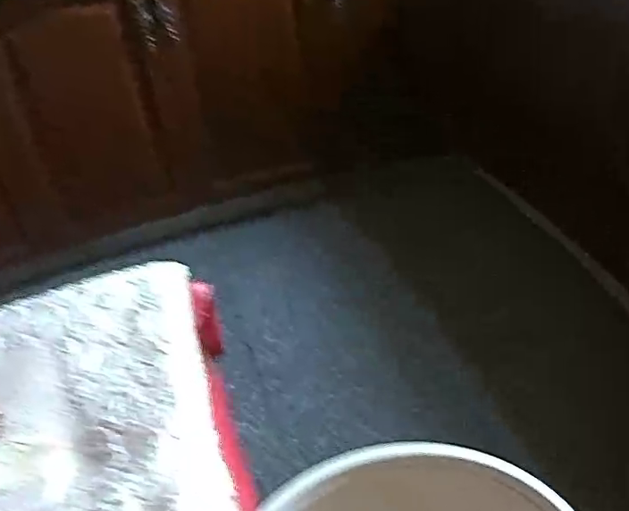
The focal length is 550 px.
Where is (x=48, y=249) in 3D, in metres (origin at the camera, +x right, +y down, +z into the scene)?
(-0.676, -0.038, 1.316)

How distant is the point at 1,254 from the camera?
4.132 ft

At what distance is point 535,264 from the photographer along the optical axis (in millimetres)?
1340

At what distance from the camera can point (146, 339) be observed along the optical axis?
1.155ft

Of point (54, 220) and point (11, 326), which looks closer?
point (11, 326)

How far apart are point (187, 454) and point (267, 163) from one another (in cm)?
124.6

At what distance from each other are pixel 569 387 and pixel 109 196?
1.144 metres

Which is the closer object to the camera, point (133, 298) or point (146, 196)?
point (133, 298)

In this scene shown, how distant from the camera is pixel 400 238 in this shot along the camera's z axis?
144.2 centimetres

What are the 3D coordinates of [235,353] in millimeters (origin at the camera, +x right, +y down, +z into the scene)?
(-161, 199, 1107)

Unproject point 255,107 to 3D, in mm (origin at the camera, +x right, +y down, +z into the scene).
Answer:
(-135, -379, 1369)

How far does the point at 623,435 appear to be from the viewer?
915 millimetres

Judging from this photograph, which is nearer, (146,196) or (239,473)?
(239,473)

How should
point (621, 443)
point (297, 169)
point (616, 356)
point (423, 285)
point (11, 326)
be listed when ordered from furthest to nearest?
point (297, 169) → point (423, 285) → point (616, 356) → point (621, 443) → point (11, 326)

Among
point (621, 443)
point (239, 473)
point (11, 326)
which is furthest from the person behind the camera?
point (621, 443)

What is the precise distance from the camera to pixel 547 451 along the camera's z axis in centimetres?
89.7

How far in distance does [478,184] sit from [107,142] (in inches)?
42.44

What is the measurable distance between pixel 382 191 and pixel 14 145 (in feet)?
3.340

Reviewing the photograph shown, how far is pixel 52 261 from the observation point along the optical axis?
4.382 ft

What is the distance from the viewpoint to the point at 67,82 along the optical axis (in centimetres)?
113.8

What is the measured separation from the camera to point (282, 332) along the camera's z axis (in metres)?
1.156

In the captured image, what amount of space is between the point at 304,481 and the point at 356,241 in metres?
1.110

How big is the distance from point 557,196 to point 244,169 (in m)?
0.813
